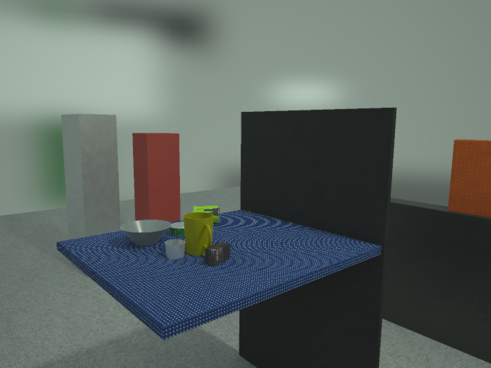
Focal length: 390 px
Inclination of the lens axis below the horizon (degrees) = 9
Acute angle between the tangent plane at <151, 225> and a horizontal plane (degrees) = 51
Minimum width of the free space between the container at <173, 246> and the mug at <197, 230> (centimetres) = 1.0
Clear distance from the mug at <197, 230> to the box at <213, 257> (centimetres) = 1.0
